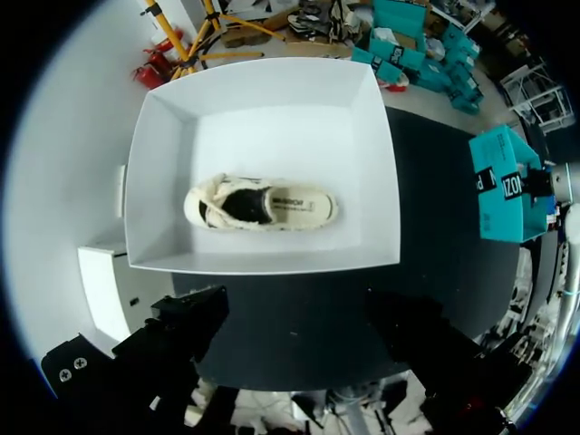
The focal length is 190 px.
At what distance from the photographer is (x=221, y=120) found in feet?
1.111

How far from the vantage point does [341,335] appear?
34.8 cm

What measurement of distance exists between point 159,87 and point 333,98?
32.7cm

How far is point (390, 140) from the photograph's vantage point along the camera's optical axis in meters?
0.204

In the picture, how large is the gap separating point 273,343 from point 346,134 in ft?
1.490

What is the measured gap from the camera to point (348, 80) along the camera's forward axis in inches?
9.82

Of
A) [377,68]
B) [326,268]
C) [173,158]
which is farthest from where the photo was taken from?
[377,68]

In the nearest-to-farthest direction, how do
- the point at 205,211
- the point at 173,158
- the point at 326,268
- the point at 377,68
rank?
the point at 326,268, the point at 205,211, the point at 173,158, the point at 377,68

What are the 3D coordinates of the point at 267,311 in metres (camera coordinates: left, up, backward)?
(0.055, -0.174, -0.346)

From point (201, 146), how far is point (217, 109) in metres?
0.086

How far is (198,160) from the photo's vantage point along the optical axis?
13.38 inches

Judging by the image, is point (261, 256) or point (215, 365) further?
point (215, 365)

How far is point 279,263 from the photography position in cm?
25.3

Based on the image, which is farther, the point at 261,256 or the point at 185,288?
the point at 185,288

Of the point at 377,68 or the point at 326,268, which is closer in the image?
the point at 326,268

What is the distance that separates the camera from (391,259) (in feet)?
0.693

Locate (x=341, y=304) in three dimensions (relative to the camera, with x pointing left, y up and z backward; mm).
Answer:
(-90, -160, -347)

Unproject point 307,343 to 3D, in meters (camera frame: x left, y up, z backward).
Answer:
(-0.026, -0.254, -0.347)

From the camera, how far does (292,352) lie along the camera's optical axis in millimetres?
348

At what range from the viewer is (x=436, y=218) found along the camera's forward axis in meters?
0.348

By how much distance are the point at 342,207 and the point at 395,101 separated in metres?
1.313

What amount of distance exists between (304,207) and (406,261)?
0.799ft

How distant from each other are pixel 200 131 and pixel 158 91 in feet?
0.458
